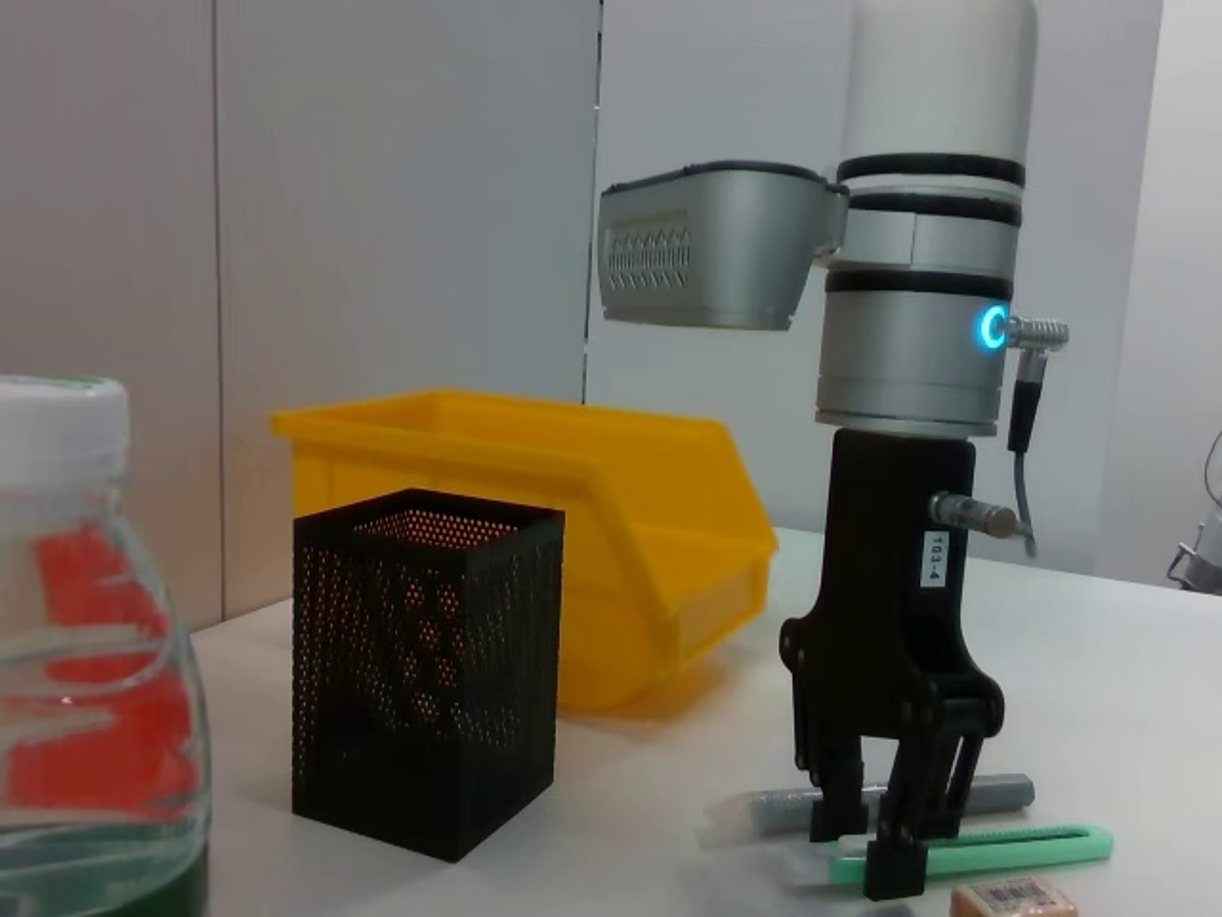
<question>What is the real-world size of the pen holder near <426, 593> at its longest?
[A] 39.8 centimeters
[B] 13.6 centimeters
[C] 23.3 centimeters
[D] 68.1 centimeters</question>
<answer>B</answer>
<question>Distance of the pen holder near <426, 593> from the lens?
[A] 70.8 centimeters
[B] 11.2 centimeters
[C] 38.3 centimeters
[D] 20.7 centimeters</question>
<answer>C</answer>
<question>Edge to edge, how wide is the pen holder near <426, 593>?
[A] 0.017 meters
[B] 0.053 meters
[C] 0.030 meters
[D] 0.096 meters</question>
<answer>D</answer>
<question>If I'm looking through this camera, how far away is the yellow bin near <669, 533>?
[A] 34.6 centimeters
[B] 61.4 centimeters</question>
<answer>B</answer>
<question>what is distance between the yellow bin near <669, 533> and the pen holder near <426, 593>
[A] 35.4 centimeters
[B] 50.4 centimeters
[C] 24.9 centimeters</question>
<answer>C</answer>
